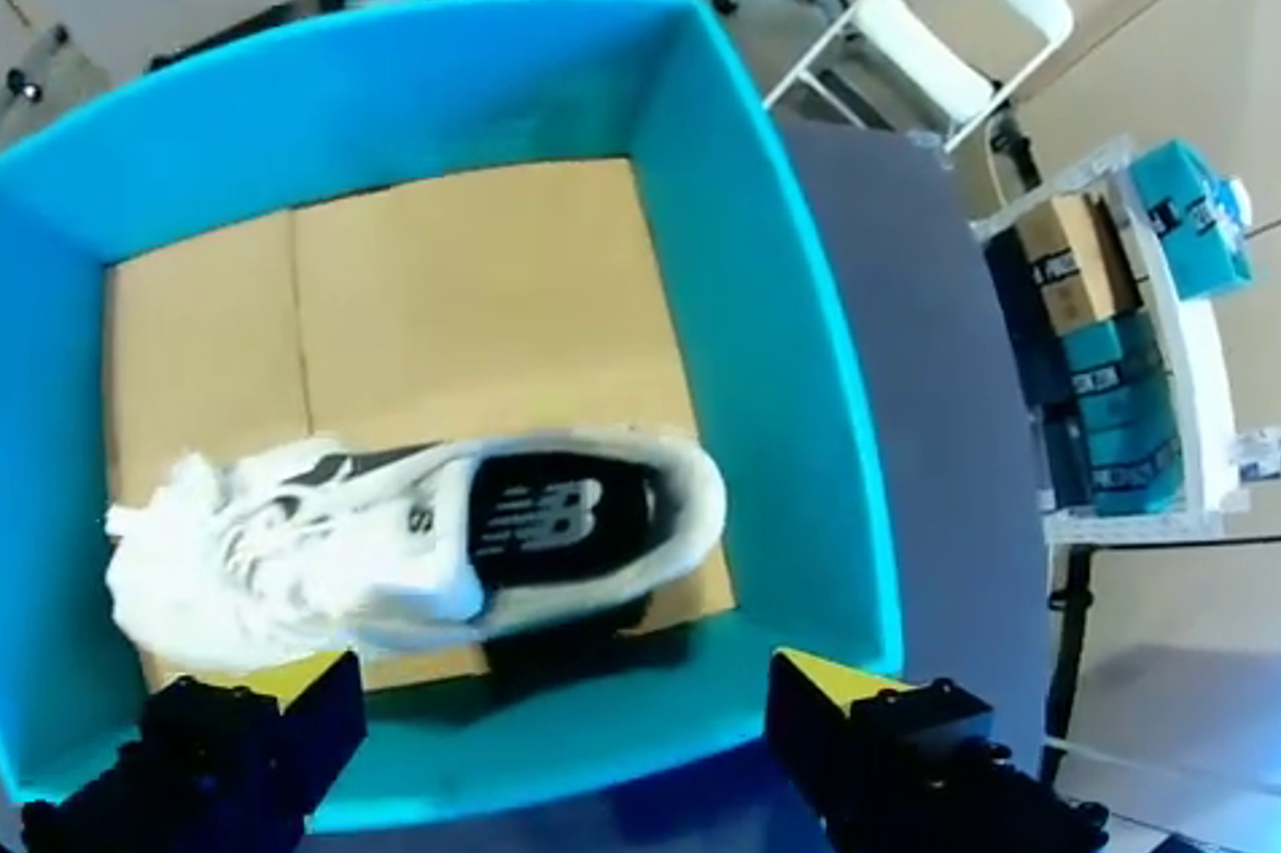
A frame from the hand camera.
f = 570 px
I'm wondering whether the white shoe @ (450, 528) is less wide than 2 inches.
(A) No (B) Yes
A
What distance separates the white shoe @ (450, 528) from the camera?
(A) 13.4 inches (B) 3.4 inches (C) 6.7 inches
C
